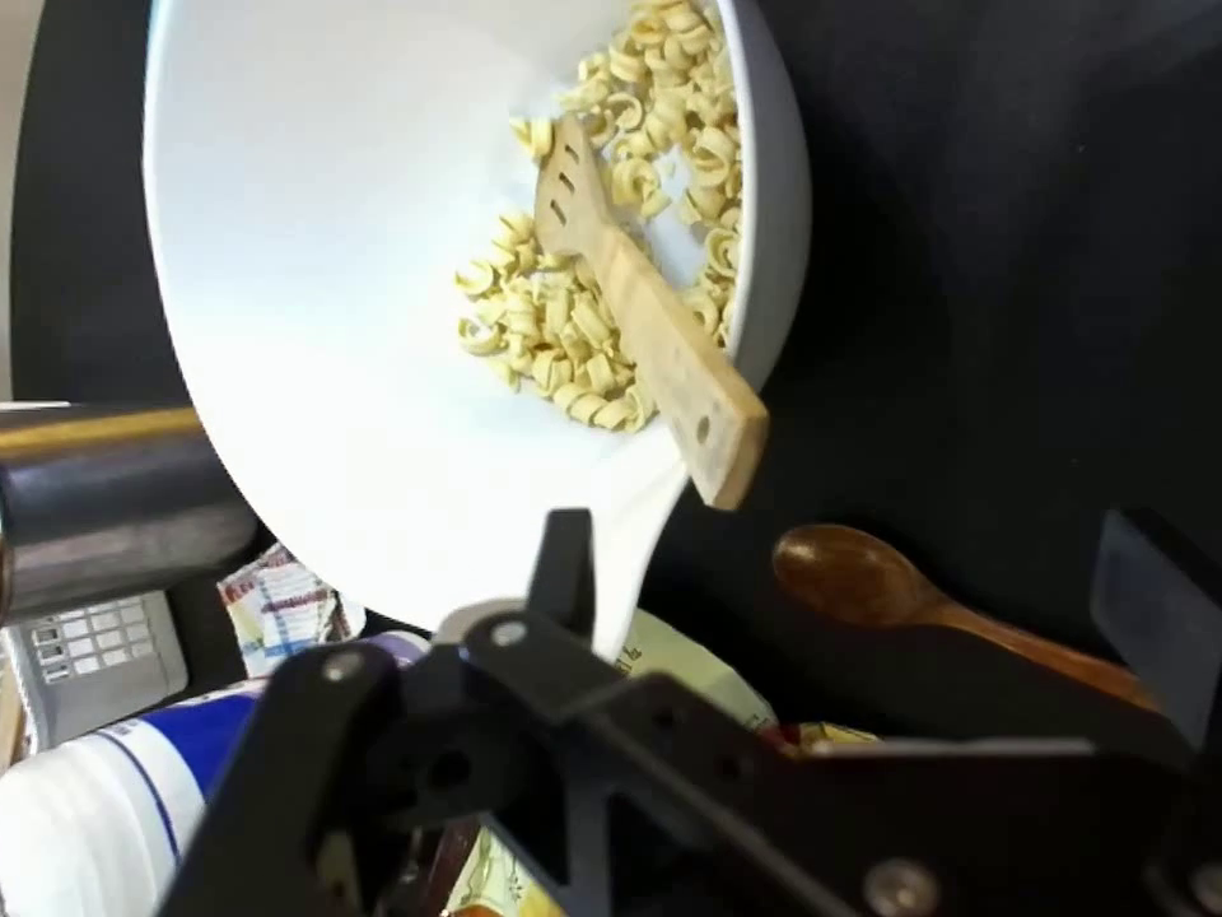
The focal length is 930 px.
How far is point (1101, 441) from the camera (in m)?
0.335
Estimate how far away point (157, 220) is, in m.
0.383
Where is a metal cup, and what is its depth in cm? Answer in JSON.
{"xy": [97, 482], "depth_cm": 57.0}
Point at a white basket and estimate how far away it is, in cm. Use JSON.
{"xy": [97, 660], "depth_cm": 68.2}
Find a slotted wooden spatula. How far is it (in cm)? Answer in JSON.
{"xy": [703, 396], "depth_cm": 22.6}
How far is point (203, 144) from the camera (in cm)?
38.4
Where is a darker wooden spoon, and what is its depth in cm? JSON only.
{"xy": [844, 571], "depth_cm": 37.7}
